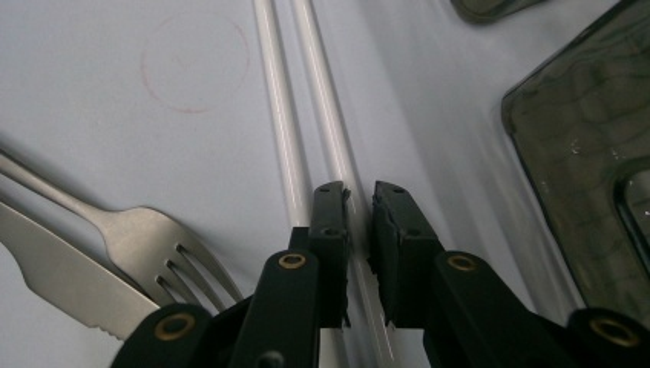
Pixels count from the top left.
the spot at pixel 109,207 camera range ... 11.1 centimetres
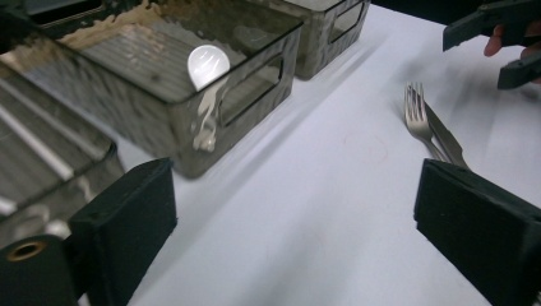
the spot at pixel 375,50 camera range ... 37.1 centimetres
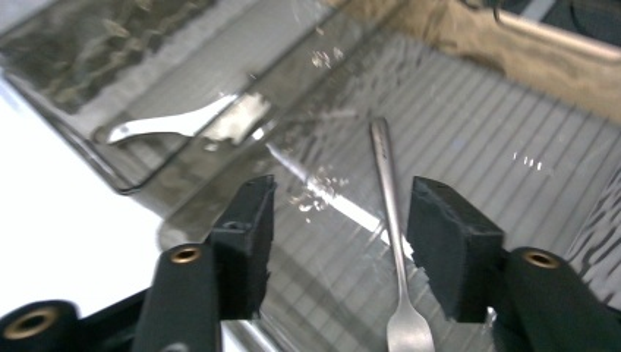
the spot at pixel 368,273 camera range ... 18.9 centimetres
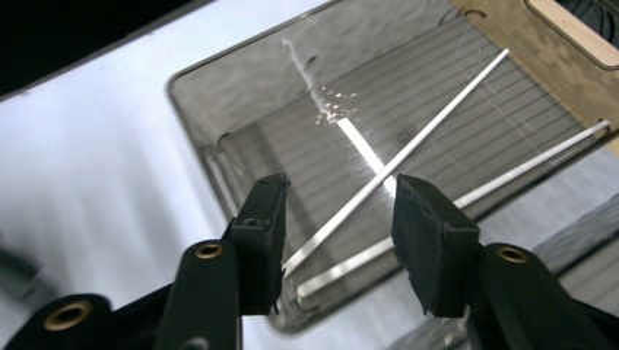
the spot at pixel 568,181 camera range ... 21.7 centimetres
